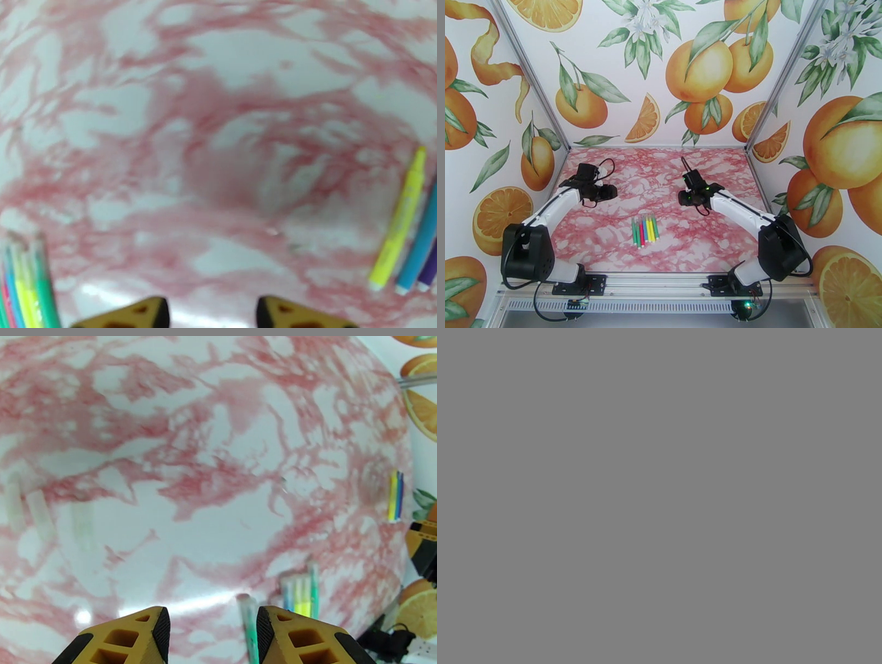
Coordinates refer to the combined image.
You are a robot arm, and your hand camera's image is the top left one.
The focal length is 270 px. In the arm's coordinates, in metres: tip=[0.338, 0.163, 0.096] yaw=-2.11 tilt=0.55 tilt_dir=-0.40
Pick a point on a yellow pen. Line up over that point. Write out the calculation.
Yellow pen: at (398, 220)
Going straight down, the gripper lands at: (230, 260)
Error right in the image ≈ 0.132 m
Error up in the image ≈ 0.022 m
Image right, in the arm's axes = (cos(yaw), sin(yaw)) = (cos(-2.11), sin(-2.11)) = (-0.513, -0.858)
Image up, in the arm's axes = (-sin(yaw), cos(yaw)) = (0.858, -0.513)
Move = error right * image right + error up * image up = 0.132 * (-0.513, -0.858) + 0.022 * (0.858, -0.513) = (-0.049, -0.125) m
Goal = tip + move = (0.338, 0.163) + (-0.049, -0.125) = (0.289, 0.038) m
Distance to move = sqrt((-0.049)^2 + (-0.125)^2) = 0.134 m
Lined up to begin with (within 0.02 m)? 0.134 >= 0.02, so no
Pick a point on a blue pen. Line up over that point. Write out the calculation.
Blue pen: at (423, 231)
Going straight down, the gripper lands at: (230, 260)
Error right in the image ≈ 0.162 m
Error up in the image ≈ 0.011 m
Image right, in the arm's axes = (cos(yaw), sin(yaw)) = (cos(-2.11), sin(-2.11)) = (-0.513, -0.858)
Image up, in the arm's axes = (-sin(yaw), cos(yaw)) = (0.858, -0.513)
Move = error right * image right + error up * image up = 0.162 * (-0.513, -0.858) + 0.011 * (0.858, -0.513) = (-0.074, -0.145) m
Goal = tip + move = (0.338, 0.163) + (-0.074, -0.145) = (0.264, 0.018) m
Distance to move = sqrt((-0.074)^2 + (-0.145)^2) = 0.163 m
Lined up to begin with (within 0.02 m)? 0.163 >= 0.02, so no
